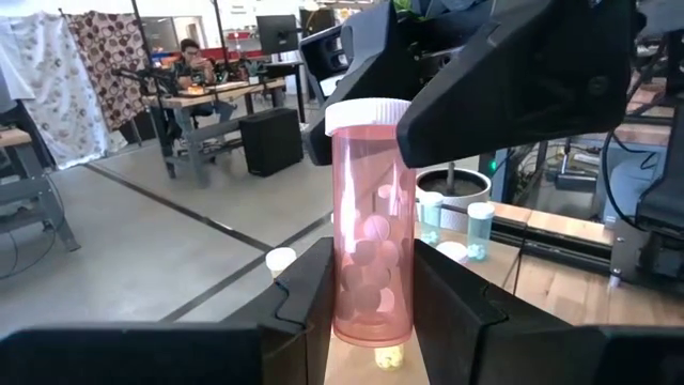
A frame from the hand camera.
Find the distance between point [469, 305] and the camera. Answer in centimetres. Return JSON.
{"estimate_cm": 6.6}

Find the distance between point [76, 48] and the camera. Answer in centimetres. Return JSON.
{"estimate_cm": 419.4}

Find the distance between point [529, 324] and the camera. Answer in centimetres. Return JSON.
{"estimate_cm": 5.9}

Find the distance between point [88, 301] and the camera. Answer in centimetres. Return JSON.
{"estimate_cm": 192.8}

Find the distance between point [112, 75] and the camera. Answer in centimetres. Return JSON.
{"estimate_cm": 454.9}

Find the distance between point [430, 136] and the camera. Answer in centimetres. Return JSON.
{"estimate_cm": 9.2}

